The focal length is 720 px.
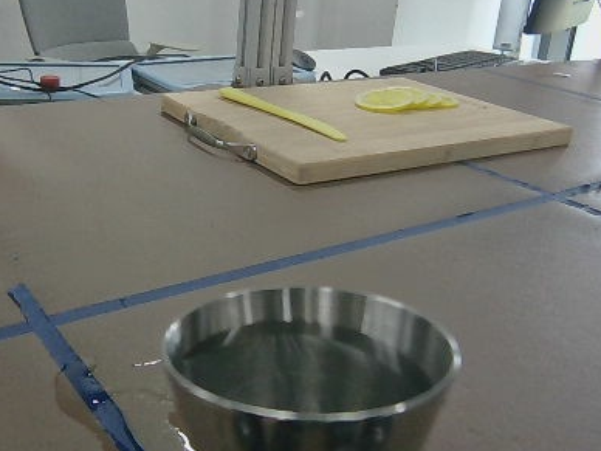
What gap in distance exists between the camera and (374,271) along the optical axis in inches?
16.62

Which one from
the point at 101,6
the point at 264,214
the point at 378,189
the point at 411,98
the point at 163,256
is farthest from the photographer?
the point at 101,6

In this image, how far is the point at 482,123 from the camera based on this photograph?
27.86 inches

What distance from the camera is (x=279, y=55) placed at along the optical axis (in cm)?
81.9

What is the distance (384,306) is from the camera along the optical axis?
0.693 feet

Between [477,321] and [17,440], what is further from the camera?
[477,321]

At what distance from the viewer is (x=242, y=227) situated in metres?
0.464

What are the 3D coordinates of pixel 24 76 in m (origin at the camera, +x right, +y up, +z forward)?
(-0.446, 0.241, 1.129)

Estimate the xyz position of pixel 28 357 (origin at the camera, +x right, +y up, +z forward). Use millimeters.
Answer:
(-119, -58, 310)

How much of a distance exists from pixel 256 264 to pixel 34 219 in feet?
0.487

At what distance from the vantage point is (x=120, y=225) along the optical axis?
44.8cm

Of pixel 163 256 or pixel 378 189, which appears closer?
pixel 163 256

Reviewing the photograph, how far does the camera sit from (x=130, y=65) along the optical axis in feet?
4.163

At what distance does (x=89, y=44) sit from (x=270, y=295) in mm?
2270

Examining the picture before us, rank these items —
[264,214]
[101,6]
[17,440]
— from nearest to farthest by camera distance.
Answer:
[17,440] → [264,214] → [101,6]

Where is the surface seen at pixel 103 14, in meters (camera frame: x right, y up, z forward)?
(-0.650, 0.696, 2.319)

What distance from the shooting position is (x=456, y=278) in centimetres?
42.6

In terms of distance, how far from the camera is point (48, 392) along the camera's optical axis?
0.947 feet

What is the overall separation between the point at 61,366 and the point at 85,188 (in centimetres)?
22.0

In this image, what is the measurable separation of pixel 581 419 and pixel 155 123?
0.477 m

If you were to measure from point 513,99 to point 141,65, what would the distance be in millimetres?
673

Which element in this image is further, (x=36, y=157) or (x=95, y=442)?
(x=36, y=157)
